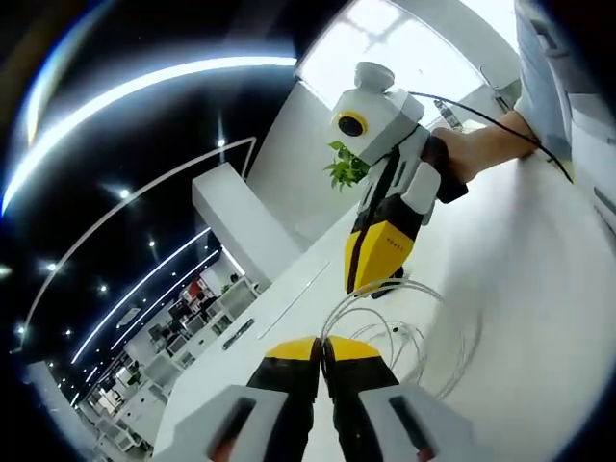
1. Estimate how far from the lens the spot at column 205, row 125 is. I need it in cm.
200.2 cm, roughly.
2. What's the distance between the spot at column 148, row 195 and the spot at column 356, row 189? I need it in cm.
It comes to 304.9 cm.
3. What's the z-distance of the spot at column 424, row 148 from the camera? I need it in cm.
It's roughly 12.5 cm from the lens.
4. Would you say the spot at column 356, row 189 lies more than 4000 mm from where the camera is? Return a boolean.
False
